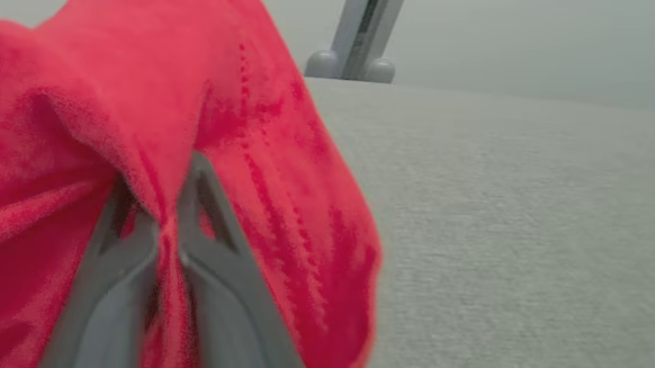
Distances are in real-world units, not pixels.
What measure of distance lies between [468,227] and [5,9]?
1.925 ft

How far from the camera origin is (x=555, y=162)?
0.376 m

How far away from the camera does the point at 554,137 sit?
0.409m

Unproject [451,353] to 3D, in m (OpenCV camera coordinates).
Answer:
(0.045, 0.063, 0.233)

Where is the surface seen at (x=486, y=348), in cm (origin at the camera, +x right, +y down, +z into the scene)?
(5.9, 6.2, 24.0)

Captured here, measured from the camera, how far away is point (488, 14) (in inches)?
29.78

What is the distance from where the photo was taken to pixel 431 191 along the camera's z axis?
0.315 metres

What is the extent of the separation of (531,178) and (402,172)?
0.262 ft

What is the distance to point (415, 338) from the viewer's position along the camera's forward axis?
9.19 inches

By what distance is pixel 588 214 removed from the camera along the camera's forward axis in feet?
1.100

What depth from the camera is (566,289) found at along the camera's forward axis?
0.280 m

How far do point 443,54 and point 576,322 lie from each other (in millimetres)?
568

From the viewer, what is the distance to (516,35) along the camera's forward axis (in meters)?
0.786

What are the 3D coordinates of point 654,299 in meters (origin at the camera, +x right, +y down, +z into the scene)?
(0.142, 0.050, 0.291)

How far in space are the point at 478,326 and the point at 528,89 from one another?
0.665 meters

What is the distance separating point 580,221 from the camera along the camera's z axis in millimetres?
327
